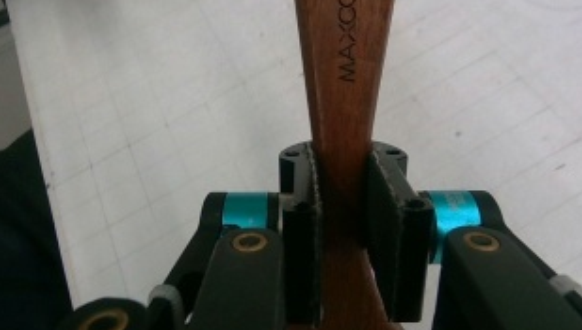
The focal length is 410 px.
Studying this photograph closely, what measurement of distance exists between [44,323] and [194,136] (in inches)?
7.50

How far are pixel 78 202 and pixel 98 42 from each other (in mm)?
109

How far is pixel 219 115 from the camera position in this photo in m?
0.219

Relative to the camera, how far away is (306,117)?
208 millimetres

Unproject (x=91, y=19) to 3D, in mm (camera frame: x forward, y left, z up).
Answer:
(272, 133, 97)

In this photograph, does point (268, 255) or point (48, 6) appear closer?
point (268, 255)

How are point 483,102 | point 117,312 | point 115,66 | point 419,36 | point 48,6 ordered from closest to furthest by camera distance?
point 117,312 < point 483,102 < point 419,36 < point 115,66 < point 48,6

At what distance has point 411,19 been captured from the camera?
0.722ft

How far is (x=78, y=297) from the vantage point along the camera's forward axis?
194 millimetres

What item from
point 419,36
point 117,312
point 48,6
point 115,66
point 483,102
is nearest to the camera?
point 117,312

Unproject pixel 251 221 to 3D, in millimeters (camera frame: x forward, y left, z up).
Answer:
(80, 8, -11)

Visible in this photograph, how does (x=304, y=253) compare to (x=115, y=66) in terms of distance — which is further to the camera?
(x=115, y=66)

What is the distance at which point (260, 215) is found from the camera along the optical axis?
0.264 feet

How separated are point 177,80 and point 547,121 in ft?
0.624

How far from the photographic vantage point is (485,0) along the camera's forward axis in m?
0.216

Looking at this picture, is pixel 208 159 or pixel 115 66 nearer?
pixel 208 159

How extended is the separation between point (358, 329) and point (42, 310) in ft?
0.939

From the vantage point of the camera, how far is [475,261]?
6.1 centimetres

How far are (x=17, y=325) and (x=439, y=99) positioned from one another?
30.3 cm

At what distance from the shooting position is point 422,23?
218 mm

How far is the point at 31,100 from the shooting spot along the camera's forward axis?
252mm

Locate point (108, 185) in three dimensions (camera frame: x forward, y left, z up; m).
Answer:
(0.216, 0.096, -0.011)

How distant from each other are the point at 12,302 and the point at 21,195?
94 millimetres
